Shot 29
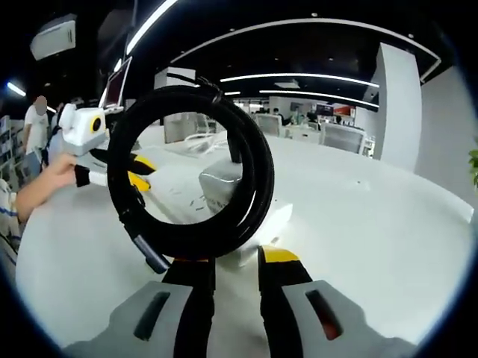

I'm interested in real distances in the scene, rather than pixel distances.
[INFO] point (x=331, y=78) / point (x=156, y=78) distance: 5.38 m
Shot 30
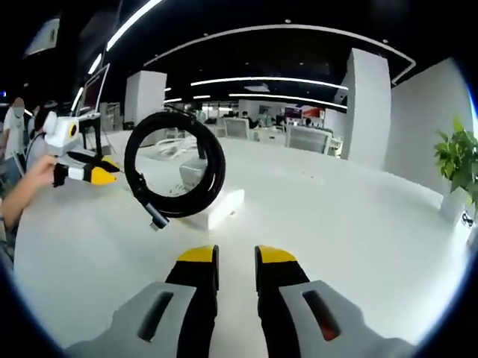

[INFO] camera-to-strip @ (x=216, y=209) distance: 0.20 m
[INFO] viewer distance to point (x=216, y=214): 0.20 m
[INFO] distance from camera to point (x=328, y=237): 0.19 m
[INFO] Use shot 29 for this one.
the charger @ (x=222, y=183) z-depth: 0.11 m
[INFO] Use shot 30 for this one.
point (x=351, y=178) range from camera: 0.47 m
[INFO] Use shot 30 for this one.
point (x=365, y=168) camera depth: 0.66 m
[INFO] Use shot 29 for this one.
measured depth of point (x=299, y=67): 3.30 m
